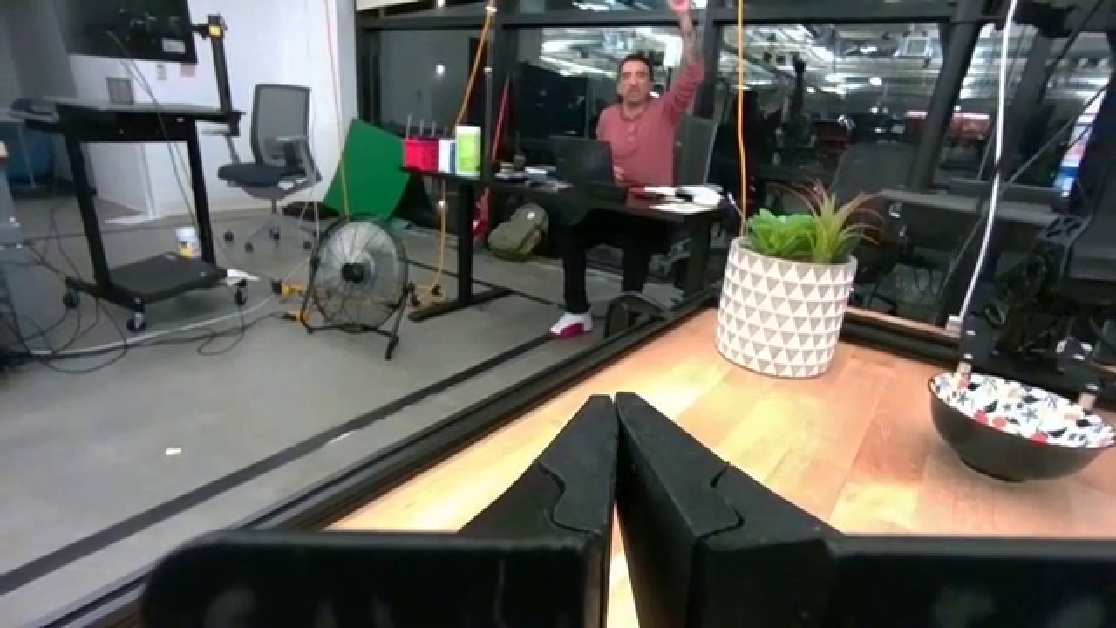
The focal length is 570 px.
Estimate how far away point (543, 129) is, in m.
3.640
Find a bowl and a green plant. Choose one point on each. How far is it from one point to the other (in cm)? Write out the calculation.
Bowl: at (1040, 450), depth ≈ 39.6 cm
Green plant: at (815, 236), depth ≈ 58.2 cm
Gap in the image plane ≈ 19.6 cm
Depth gap = 58.2 − 39.6 = 18.6 cm
Distance = √(gap in the image plane² + depth gap²) = √(19.6² + 18.6²) = 27.0 cm
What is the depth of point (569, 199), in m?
2.139
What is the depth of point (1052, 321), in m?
0.593
